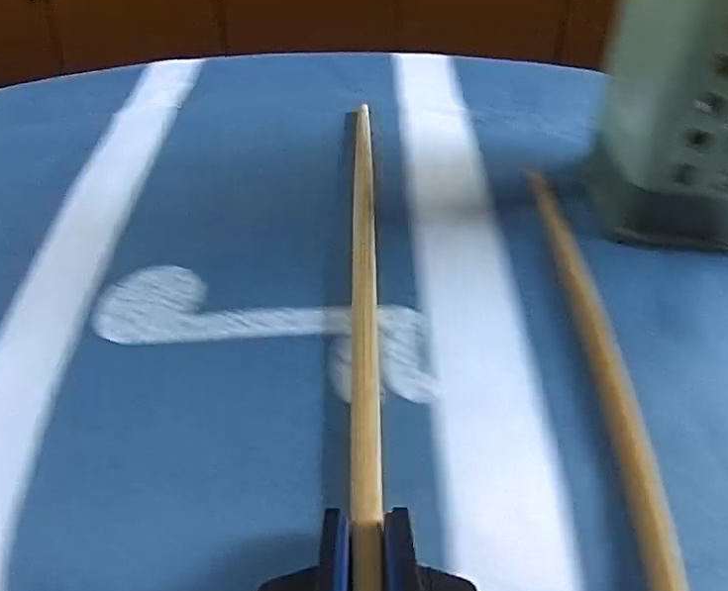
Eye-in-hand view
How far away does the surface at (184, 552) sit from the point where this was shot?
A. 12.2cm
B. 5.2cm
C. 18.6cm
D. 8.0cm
A

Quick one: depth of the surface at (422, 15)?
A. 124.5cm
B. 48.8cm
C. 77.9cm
A

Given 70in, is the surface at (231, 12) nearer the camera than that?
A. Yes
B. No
A

